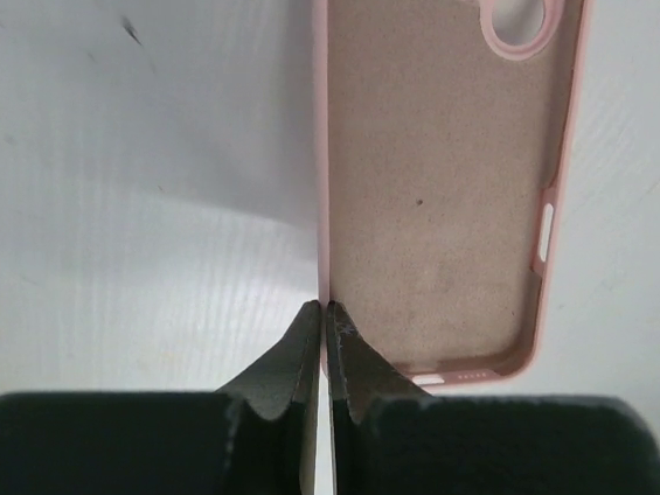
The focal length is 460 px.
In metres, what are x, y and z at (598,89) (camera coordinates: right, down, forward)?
(0.094, -0.055, 0.160)

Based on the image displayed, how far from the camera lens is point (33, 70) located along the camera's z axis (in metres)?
0.128

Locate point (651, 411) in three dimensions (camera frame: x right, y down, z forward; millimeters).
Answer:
(214, 109, 300)

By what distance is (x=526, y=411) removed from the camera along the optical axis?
3.2cm

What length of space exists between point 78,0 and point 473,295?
17.3 cm

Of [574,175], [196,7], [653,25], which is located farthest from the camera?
[574,175]

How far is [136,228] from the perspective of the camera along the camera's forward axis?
6.31 inches

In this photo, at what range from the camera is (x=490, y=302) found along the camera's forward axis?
0.202 m

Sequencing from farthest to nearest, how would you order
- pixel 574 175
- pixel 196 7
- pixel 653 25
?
pixel 574 175, pixel 653 25, pixel 196 7

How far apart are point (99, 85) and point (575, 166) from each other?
0.168 metres

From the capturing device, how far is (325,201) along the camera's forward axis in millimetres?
160

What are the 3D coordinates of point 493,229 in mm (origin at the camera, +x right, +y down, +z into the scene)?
(65, -7, 181)

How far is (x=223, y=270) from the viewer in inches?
6.95

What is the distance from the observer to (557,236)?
194mm

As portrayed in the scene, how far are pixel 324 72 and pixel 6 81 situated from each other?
9.0 centimetres

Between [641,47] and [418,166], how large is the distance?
8.4 centimetres

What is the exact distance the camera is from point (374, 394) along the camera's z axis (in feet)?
0.250

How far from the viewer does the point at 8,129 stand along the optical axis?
0.135m

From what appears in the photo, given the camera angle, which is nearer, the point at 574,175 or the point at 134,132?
the point at 134,132

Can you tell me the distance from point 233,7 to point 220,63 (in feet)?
0.051
